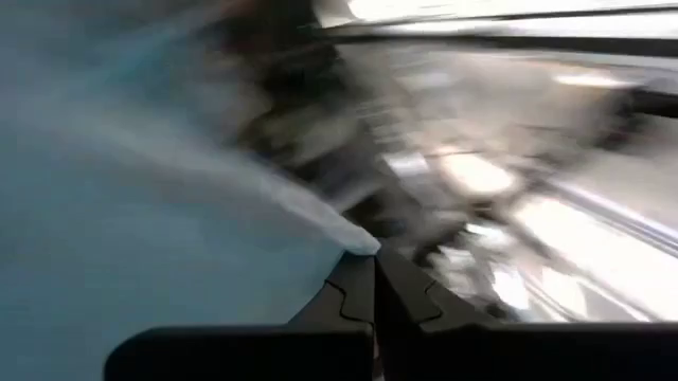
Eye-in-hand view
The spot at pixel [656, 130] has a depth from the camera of 2.17m.
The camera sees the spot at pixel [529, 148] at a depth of 3.02m.
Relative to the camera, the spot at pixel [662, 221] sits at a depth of 2.29m.
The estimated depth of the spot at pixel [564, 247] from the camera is 3.25m.
